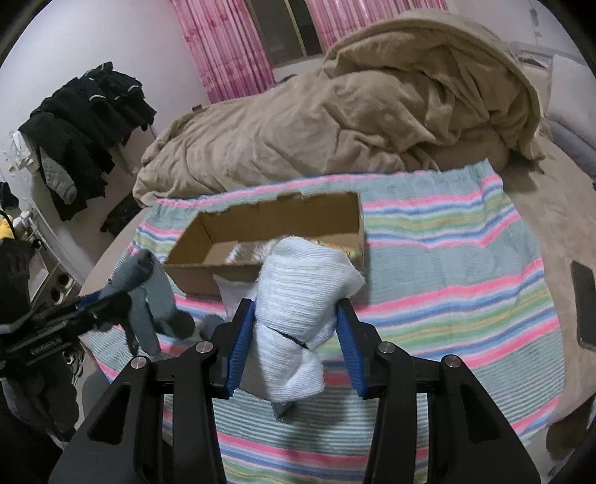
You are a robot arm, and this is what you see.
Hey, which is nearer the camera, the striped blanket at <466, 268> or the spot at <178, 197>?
the striped blanket at <466, 268>
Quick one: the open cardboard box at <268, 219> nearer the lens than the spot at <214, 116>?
yes
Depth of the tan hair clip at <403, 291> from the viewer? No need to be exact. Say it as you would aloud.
tan hair clip not found
